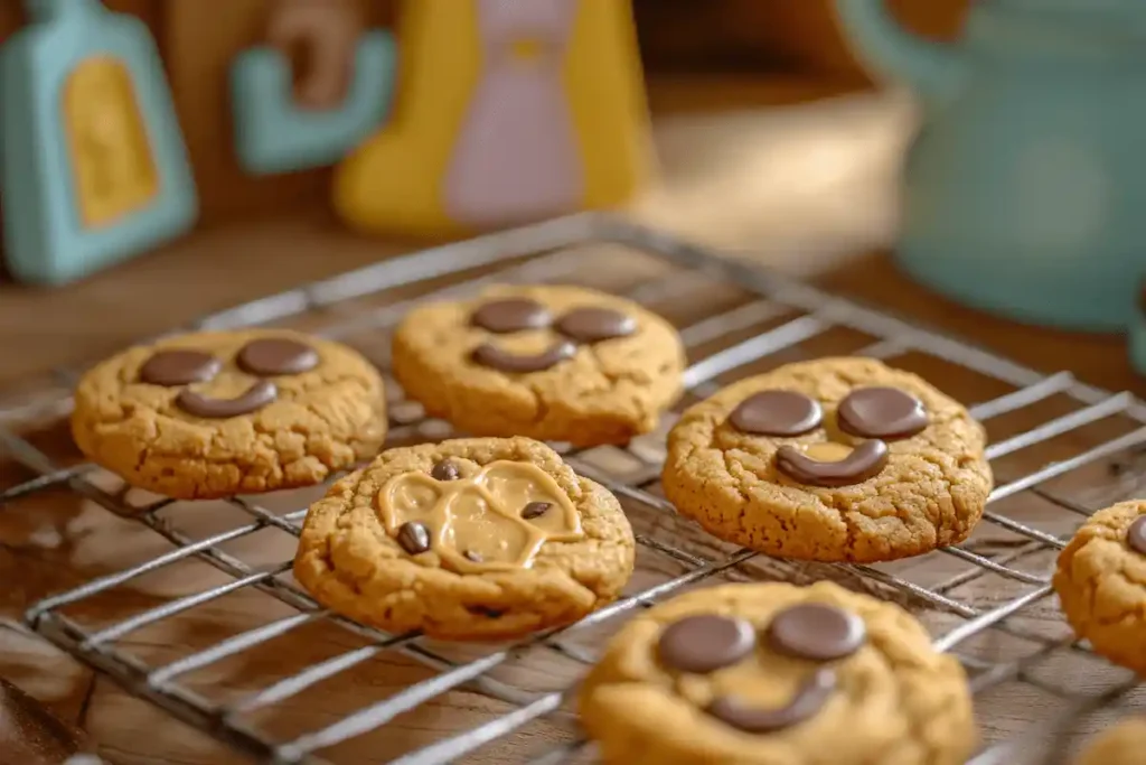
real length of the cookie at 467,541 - 8 cm.
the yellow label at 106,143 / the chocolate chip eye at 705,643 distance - 32 cm.
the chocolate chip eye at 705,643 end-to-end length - 2 cm.
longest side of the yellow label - 5 cm.
